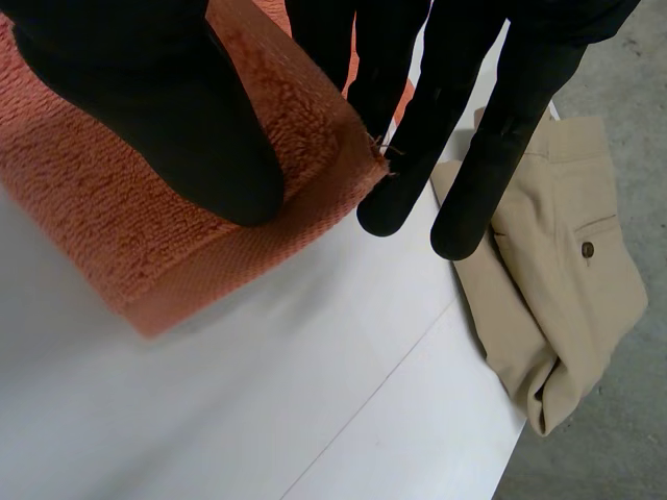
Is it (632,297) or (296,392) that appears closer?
(296,392)

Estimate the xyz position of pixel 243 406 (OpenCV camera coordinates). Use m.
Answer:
(-0.040, 0.074, 0.188)

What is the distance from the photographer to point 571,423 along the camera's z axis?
2.695ft

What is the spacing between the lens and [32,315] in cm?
14.8

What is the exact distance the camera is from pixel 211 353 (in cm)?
18.4

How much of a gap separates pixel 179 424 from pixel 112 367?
37 mm

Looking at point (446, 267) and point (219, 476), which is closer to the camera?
point (219, 476)

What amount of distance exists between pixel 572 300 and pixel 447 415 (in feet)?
0.427

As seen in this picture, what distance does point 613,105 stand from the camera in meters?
0.565

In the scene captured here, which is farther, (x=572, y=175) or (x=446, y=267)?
(x=572, y=175)

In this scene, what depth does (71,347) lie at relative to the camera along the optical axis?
0.502 ft

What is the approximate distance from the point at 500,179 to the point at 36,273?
0.539ft

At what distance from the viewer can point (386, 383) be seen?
9.69 inches

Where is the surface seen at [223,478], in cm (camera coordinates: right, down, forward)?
(-4.6, 10.0, 17.6)

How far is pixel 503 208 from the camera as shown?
301mm

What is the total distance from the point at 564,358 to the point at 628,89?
45.4cm

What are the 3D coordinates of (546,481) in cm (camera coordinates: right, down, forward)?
(49.4, 53.7, 92.7)

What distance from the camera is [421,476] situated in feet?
0.814

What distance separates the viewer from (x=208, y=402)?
0.588ft

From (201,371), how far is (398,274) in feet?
0.476

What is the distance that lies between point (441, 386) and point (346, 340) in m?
0.089

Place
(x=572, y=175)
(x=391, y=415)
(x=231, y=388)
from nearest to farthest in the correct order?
1. (x=231, y=388)
2. (x=391, y=415)
3. (x=572, y=175)

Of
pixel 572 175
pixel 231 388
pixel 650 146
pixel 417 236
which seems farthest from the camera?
pixel 650 146
